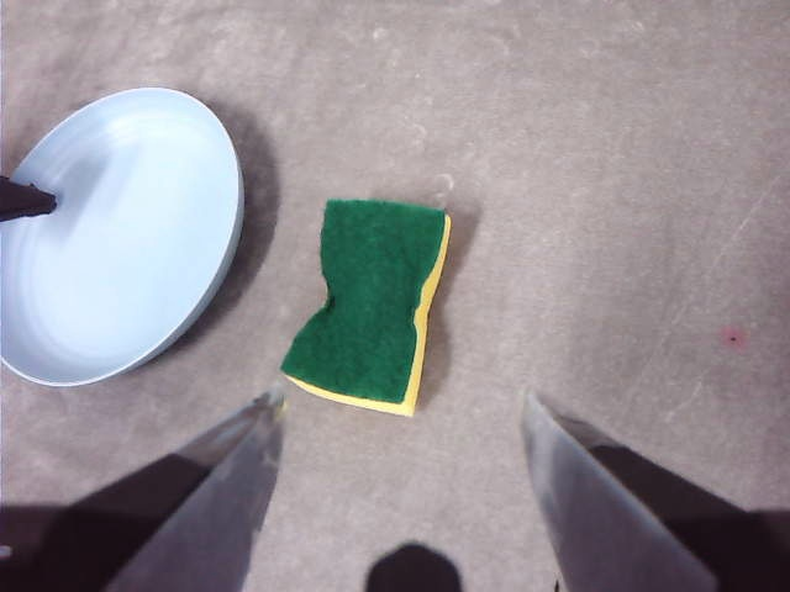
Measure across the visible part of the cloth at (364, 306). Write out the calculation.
Real size ~ 10.5 cm
Endpoints: (345, 402), (385, 201)
Size in pixels = sqrt((385 - 345)**2 + (402 - 201)**2) = 205 px
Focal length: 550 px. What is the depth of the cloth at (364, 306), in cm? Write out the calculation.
Distance = focal length * real size / size in pixels = 550 * 10.5 / 205 = 28.2 cm
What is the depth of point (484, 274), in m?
0.297
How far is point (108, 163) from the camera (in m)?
0.393
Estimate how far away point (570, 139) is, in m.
0.305
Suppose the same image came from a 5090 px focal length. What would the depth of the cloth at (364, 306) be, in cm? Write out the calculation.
Distance = focal length * real size / size in pixels = 5090 * 10.5 / 205 = 260.7 cm
